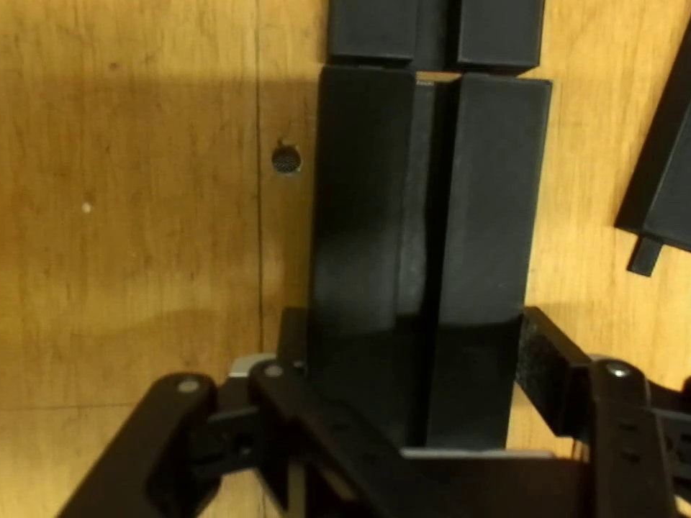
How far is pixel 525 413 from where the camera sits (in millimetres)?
192

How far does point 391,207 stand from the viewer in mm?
149

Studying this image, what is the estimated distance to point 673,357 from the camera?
19.7 cm

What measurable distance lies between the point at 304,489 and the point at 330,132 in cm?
9.0

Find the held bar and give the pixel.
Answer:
(414, 244)

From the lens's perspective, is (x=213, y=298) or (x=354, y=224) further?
(x=213, y=298)

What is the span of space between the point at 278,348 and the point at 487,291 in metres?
0.06

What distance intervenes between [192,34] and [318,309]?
93 millimetres

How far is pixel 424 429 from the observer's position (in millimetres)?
161

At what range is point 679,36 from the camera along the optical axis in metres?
0.18

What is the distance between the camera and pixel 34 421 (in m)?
0.17

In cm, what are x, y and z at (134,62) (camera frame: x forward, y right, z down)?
(15.9, -6.5, -6.1)

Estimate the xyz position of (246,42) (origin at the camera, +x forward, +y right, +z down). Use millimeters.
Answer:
(164, -31, -68)

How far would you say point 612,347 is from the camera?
7.60 inches

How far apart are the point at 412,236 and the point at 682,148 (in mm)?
92

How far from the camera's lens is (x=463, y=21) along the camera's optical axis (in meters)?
0.16

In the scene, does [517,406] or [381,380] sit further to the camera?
[517,406]

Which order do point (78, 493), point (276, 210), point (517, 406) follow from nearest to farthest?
point (78, 493) → point (276, 210) → point (517, 406)
